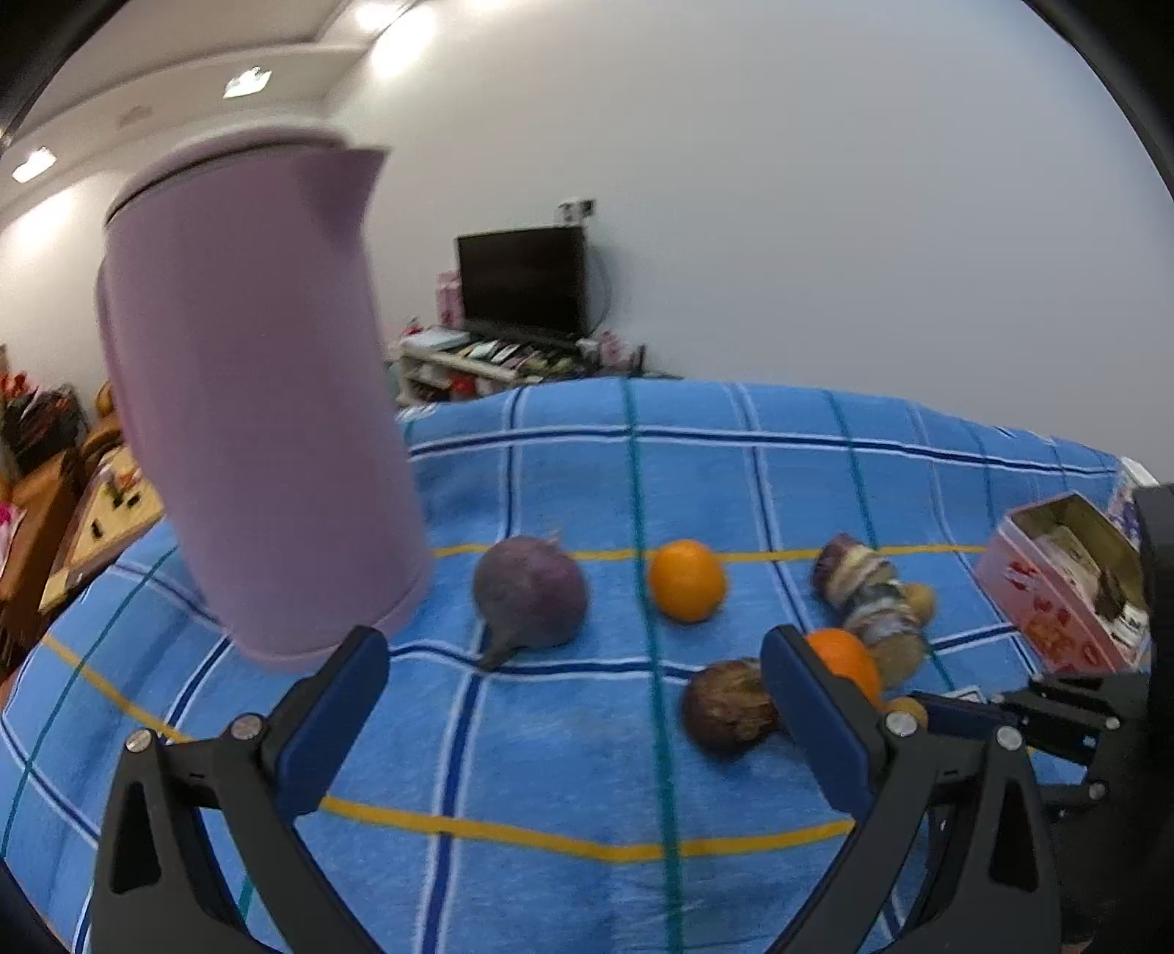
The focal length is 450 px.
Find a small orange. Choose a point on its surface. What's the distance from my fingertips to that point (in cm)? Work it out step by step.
Where the fingertips would meet: at (573, 619), depth: about 13.1 cm
Small orange: at (687, 577), depth: about 19.8 cm
Ahead = object depth - fingertip depth = 19.8 - 13.1 = 6.7 cm
Right of the fingertips: about 5.2 cm
Down from the fingertips: about 0.0 cm
Straight-line distance = sqrt(ahead^2 + right^2 + down^2) = sqrt(6.7^2 + 5.2^2 + 0.0^2) = 8.5 cm
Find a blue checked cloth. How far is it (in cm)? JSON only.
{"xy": [540, 803], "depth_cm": 12.8}
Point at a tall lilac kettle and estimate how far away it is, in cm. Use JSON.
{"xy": [242, 346], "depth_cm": 11.5}
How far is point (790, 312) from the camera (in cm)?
117.7
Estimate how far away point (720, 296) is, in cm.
131.5
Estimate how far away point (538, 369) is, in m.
1.56
